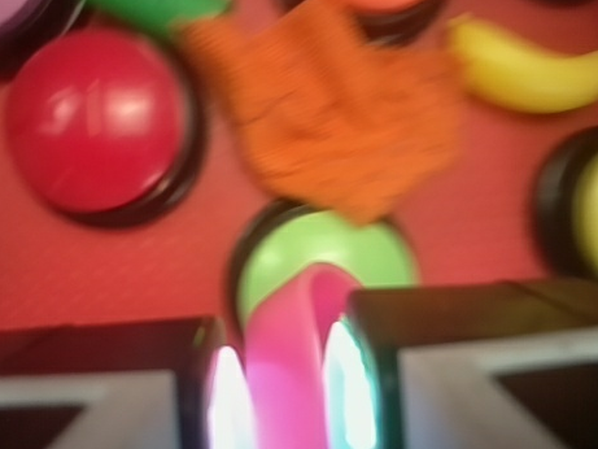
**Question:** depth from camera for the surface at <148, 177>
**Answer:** 164 millimetres

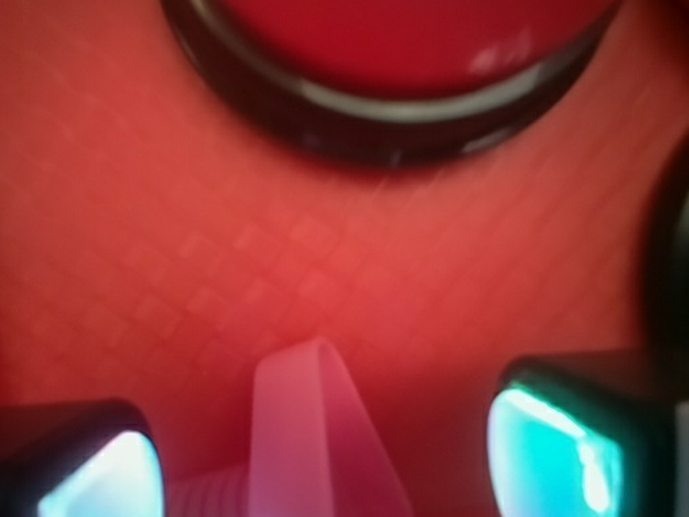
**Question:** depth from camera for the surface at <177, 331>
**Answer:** 94 millimetres

